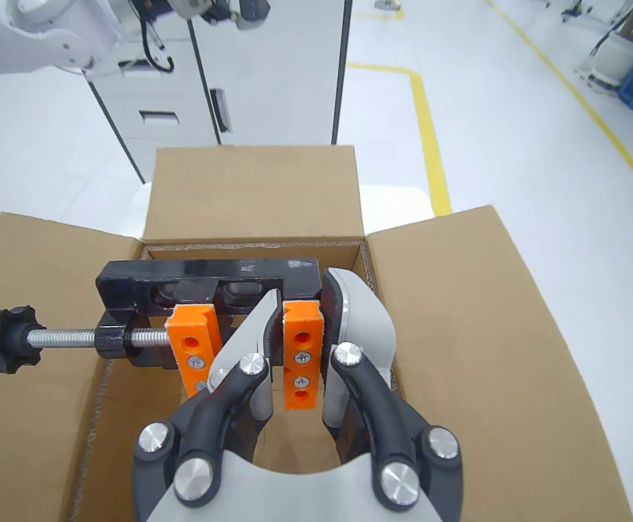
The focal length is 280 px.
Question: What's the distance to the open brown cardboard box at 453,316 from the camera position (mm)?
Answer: That's 217 mm.

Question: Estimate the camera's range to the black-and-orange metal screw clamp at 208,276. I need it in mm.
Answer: It's about 121 mm away.

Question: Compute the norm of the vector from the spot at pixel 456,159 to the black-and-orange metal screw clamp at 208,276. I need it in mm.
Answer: I get 1868 mm.

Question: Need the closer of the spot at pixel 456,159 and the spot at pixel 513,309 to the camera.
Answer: The spot at pixel 513,309 sits closer.

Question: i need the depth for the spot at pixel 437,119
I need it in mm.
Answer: Looks like 1872 mm.

